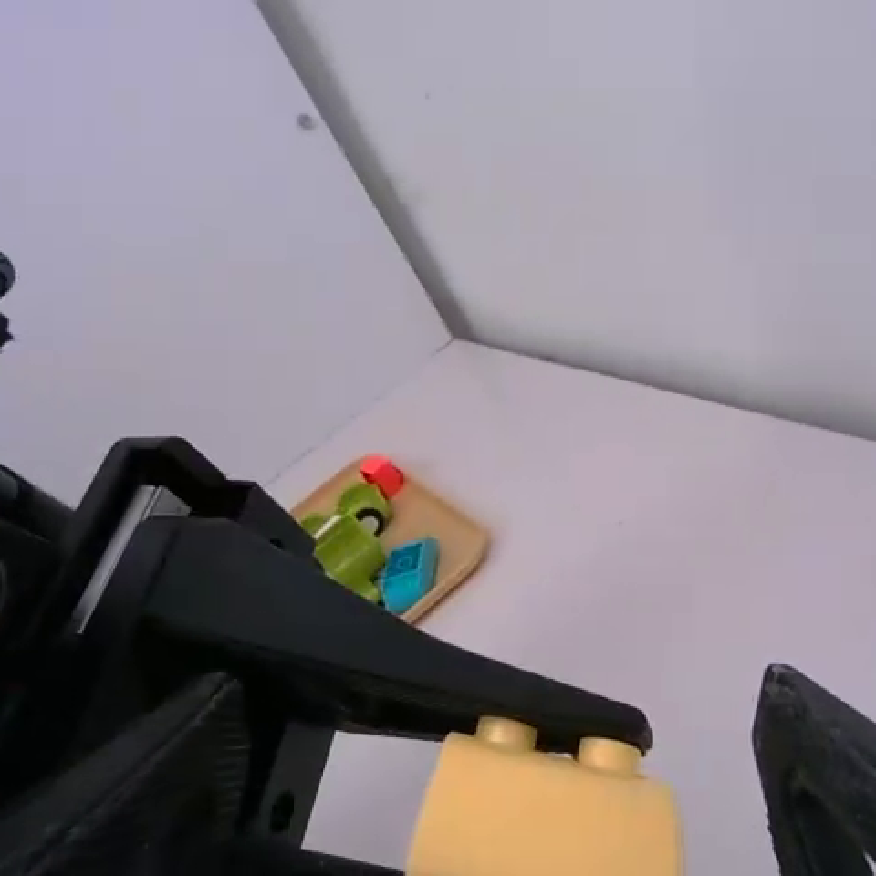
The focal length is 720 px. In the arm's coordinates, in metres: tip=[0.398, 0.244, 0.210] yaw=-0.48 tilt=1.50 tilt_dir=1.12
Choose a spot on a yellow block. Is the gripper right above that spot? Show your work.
Yellow block: pixel (546, 833)
Where the gripper would land: (518, 736)
Error right in the picture ≈ 0.002 m
Error up in the picture ≈ -0.014 m
Picture right, in the arm's axes = (cos(yaw), sin(yaw)) = (cos(-0.48), sin(-0.48)) = (0.887, -0.462)
Picture up, in the arm's axes = (-sin(yaw), cos(yaw)) = (0.462, 0.887)
Move = error right · picture right + error up · picture up = 0.002 · (0.887, -0.462) + (-0.014) · (0.462, 0.887) = (-0.005, -0.013) m
New position = tip + move = (0.398, 0.244) + (-0.005, -0.013) = (0.393, 0.231) m
Distance to move = √((-0.005)² + (-0.013)²) = 0.014 m
Lined up (within 0.02 m)? 0.014 < 0.02, so yes
